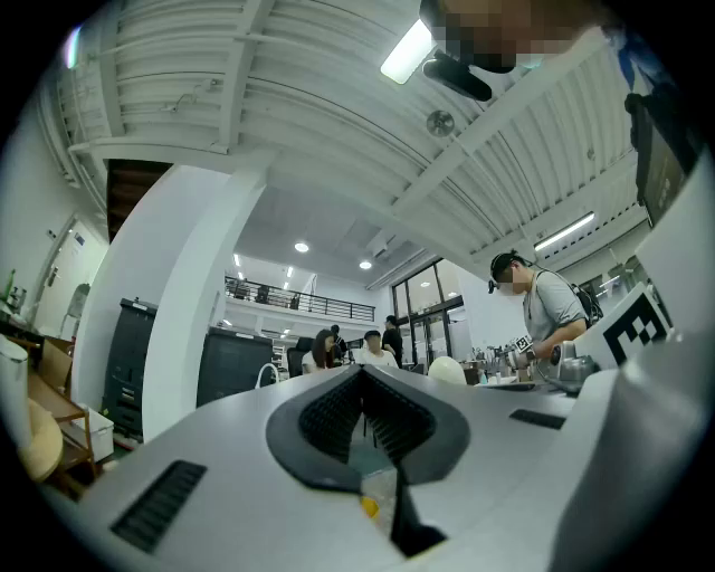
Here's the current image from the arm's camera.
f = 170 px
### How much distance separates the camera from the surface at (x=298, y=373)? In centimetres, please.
It's about 147.1 centimetres away.

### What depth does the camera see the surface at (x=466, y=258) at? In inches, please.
The depth is 94.8 inches.

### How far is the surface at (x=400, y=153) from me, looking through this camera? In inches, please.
Depth: 50.5 inches.

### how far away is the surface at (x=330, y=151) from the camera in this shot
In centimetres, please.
The depth is 125.5 centimetres.

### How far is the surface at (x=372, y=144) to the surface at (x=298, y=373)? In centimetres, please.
Roughly 221.1 centimetres.

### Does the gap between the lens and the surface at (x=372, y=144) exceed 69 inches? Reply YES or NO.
NO.

